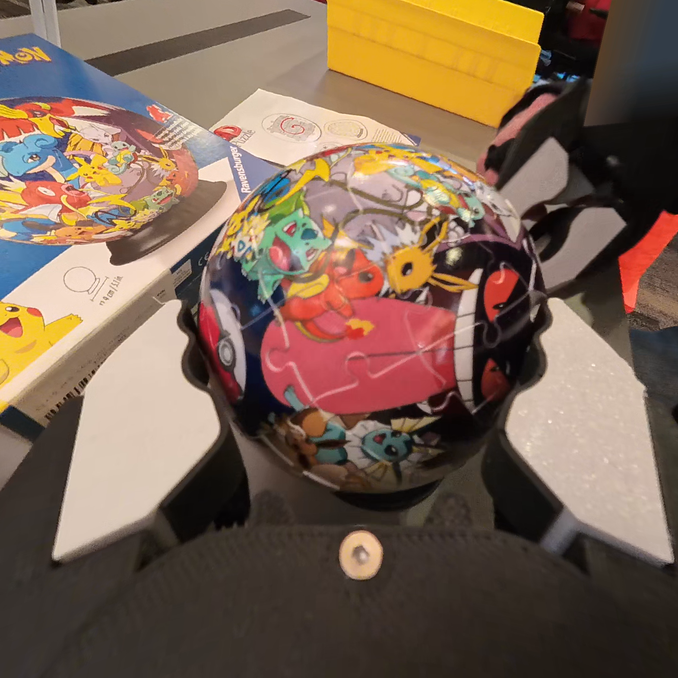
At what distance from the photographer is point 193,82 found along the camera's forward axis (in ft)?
1.321

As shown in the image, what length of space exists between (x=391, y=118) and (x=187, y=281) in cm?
37.5

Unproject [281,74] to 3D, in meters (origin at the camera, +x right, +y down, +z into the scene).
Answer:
(-0.076, -0.360, 0.452)

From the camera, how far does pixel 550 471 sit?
6.3 cm

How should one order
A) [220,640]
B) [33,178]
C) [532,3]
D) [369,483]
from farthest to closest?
[532,3]
[33,178]
[369,483]
[220,640]

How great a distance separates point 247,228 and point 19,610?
0.085m

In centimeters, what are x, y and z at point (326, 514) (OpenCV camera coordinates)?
(-0.5, 8.3, 17.5)

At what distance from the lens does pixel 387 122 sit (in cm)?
41.9

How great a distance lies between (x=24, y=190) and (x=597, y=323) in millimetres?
380

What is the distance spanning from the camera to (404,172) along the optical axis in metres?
0.094

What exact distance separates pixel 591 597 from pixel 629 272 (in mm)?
1665

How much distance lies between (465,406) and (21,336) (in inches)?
6.40

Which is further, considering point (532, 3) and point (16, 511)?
point (532, 3)

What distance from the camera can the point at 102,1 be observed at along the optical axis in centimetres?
229.2

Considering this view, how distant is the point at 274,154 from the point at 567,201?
0.269 m

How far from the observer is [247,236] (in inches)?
3.89

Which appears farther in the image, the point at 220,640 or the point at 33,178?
the point at 33,178

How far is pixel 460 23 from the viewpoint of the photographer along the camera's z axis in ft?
1.234

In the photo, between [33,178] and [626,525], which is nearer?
[626,525]

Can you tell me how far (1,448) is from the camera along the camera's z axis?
0.175m

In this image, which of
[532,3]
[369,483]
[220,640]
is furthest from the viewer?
[532,3]

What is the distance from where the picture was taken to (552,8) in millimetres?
1249

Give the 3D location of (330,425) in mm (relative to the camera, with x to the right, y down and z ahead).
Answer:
(-2, 22, 95)
